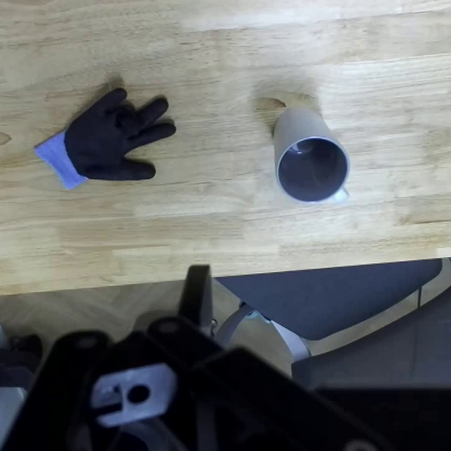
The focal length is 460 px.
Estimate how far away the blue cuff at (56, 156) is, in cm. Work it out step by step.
Actual size: about 7.4 cm
Edge pixels: (48, 139), (73, 188)
Size in pixels = sqrt((73 - 48)^2 + (188 - 139)^2) = 55 px
Depth = focal length * actual size / size in pixels = 460 * 7.4 / 55 = 61.9 cm
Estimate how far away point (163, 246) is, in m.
0.72
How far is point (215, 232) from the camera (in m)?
0.71
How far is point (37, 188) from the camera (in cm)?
66.1
